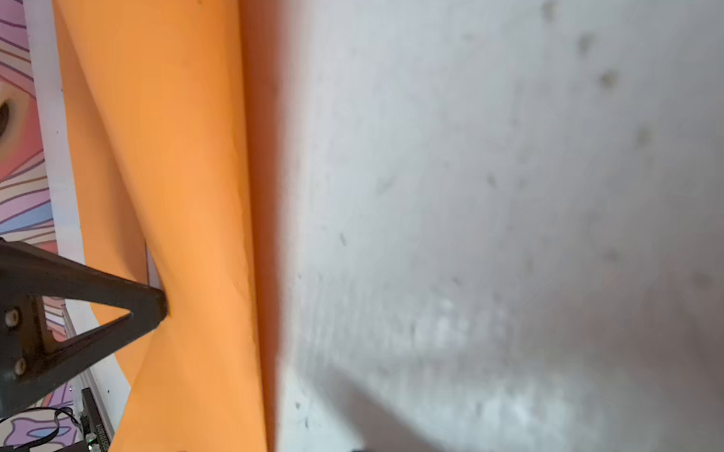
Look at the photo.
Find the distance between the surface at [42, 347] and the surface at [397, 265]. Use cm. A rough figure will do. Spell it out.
Nineteen centimetres

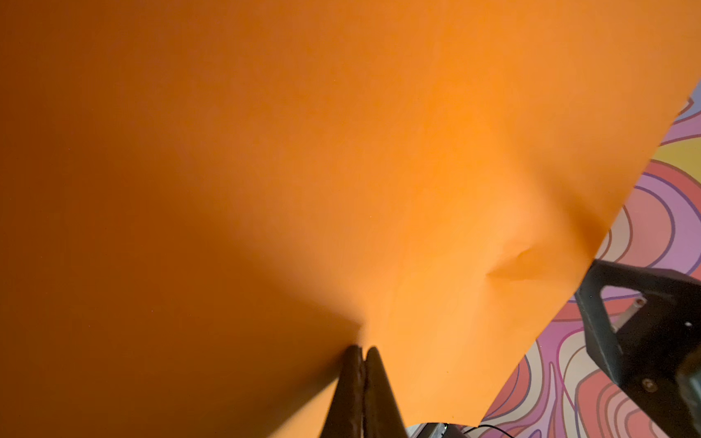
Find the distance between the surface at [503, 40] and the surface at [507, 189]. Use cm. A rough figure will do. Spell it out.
Five centimetres

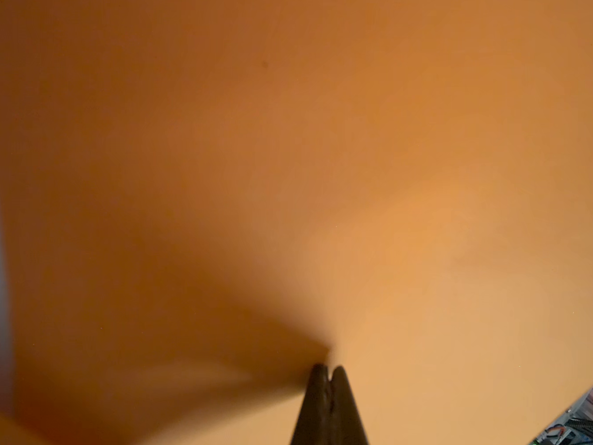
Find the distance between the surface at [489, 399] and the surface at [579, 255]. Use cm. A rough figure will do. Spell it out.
Eight centimetres

